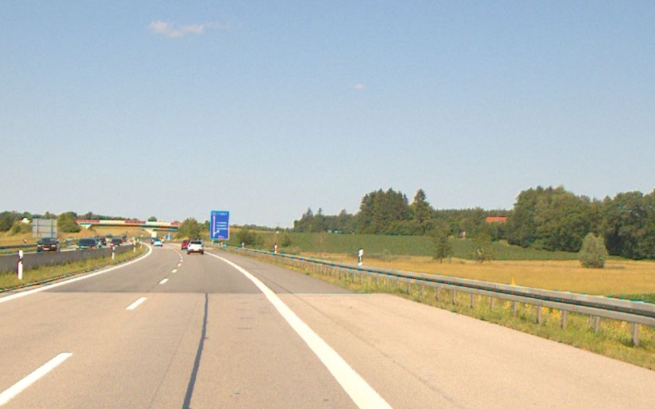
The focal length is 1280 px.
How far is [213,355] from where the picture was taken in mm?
17793

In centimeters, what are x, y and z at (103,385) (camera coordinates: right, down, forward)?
(-247, 190, 1398)

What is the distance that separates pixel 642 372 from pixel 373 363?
3381 millimetres

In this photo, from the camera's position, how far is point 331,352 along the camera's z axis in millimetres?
18513

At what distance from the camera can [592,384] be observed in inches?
568

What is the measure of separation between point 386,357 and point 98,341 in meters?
5.14

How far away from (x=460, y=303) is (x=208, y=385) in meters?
16.3

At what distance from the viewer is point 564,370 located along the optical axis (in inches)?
636

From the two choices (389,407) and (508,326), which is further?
(508,326)

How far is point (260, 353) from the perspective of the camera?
18116 mm

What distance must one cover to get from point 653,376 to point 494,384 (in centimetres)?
225

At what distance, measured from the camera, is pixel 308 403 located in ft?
40.9

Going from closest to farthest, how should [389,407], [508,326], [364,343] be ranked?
[389,407] → [364,343] → [508,326]

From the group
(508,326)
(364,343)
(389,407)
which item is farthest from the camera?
(508,326)

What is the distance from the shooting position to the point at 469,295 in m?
29.6

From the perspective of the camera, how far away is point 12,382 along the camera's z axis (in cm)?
1408

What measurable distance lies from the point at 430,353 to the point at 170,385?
18.5ft

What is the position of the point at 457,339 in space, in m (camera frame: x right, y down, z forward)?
(2.13, 2.13, 21.22)

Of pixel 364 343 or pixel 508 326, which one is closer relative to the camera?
pixel 364 343

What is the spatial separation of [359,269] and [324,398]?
116 ft

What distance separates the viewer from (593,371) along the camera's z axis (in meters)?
16.1

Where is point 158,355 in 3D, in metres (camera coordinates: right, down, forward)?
(-2.35, 2.00, 17.64)
